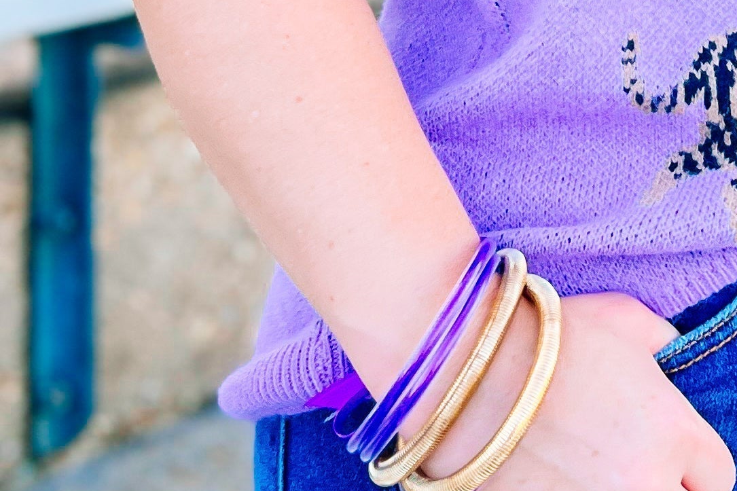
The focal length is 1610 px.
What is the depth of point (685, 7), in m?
0.467
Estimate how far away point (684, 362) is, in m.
0.466
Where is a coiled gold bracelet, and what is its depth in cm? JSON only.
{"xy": [511, 422], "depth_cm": 43.4}
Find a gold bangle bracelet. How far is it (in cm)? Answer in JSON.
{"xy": [463, 380], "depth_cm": 43.6}
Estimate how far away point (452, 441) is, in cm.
44.6
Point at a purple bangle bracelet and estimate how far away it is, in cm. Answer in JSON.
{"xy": [414, 369], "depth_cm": 44.0}
